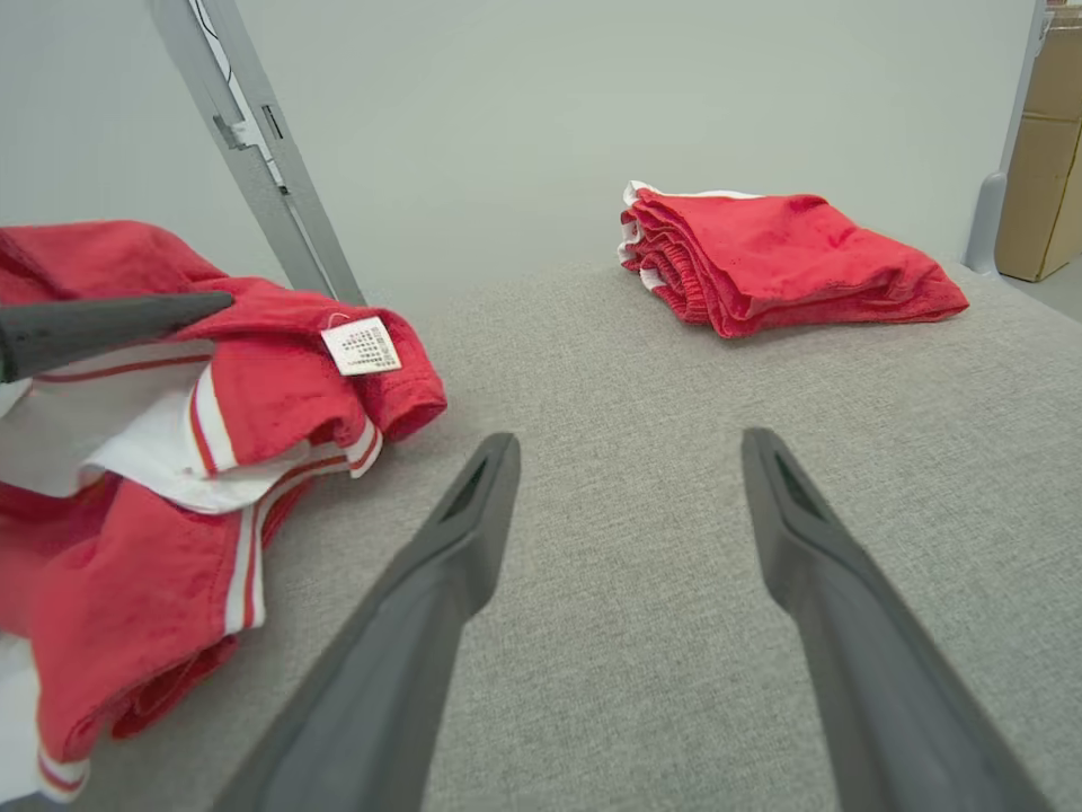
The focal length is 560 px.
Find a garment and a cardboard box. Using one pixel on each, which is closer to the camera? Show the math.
Garment: pixel (757, 263), depth ≈ 30.7 cm
Cardboard box: pixel (1078, 139), depth ≈ 86.3 cm
Compare the depths: 30.7 < 86.3
Closer: garment
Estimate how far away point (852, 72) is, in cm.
72.0
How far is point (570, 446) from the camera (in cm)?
26.4
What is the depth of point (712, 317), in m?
0.313
